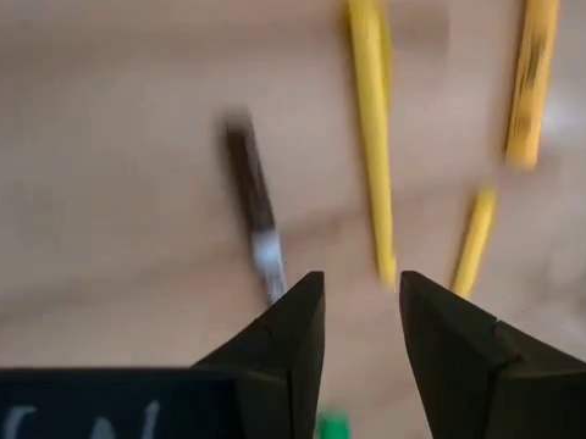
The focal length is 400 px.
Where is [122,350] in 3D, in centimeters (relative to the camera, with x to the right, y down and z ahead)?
(-6.2, 4.8, 15.0)

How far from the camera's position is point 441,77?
196 mm

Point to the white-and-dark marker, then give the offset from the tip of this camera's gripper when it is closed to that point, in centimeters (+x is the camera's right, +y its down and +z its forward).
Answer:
[255, 226], offset (-3.4, -1.7, 4.8)

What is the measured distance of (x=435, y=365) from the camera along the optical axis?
7.8 cm

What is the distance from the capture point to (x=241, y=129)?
145mm

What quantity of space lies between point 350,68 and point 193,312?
0.393 ft

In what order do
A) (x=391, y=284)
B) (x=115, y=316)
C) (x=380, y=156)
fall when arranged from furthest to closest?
(x=391, y=284) → (x=380, y=156) → (x=115, y=316)

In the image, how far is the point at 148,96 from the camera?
13.2 cm

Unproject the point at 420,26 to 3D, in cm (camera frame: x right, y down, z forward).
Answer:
(6.0, -9.1, 18.0)

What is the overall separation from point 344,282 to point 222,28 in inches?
4.93

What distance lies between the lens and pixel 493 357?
0.06m

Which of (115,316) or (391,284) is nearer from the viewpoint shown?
(115,316)

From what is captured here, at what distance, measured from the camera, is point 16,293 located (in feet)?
0.42

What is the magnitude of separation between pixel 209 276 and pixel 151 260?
23 mm

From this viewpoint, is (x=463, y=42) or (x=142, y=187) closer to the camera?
(x=142, y=187)

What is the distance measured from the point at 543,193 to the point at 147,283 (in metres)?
0.28

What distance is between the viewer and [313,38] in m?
0.15

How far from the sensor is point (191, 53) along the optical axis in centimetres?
13.5
